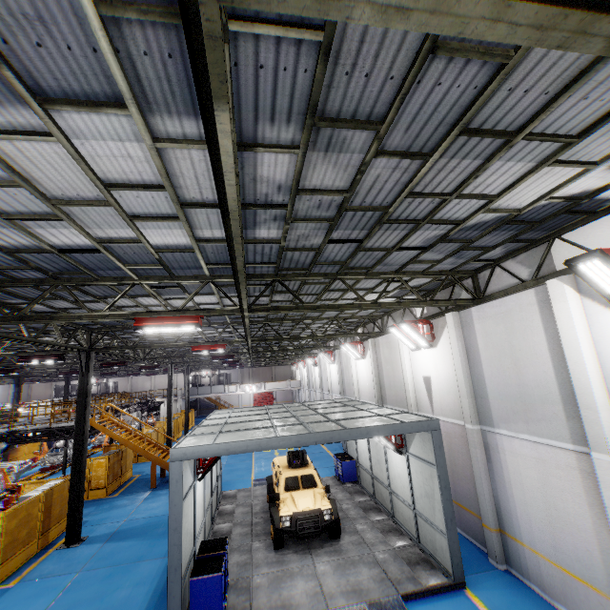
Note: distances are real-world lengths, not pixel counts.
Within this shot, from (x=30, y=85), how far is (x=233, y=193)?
2.24 meters

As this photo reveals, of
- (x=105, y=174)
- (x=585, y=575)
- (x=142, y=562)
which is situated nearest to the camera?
(x=105, y=174)

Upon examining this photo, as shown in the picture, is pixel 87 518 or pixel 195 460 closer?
pixel 195 460

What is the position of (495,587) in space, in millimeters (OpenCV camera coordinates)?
(5333, 7926, 8555)

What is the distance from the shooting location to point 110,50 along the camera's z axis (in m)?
2.64

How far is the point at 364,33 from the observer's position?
2736 millimetres

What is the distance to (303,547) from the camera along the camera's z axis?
35.7 feet

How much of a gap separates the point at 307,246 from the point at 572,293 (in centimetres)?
615

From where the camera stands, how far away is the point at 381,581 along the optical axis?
8828mm

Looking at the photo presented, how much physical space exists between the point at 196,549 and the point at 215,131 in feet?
40.3

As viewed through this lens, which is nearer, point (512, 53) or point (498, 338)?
point (512, 53)

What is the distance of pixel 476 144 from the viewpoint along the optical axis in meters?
4.25

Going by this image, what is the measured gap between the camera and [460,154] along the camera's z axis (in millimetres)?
4445

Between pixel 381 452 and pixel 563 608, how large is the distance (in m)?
6.68

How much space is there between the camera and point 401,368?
15.4 meters

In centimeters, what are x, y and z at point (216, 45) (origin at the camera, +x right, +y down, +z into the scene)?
(-47, -139, 164)

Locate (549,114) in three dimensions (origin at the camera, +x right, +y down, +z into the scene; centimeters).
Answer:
(307, -239, 383)

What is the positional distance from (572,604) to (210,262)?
12.2m

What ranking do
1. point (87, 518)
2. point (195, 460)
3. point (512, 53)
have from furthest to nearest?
1. point (87, 518)
2. point (195, 460)
3. point (512, 53)

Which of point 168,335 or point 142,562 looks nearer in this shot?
point 142,562

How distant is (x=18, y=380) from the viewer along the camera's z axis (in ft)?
99.5

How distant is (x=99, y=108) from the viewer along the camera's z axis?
10.4 feet

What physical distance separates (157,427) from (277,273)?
2834 centimetres
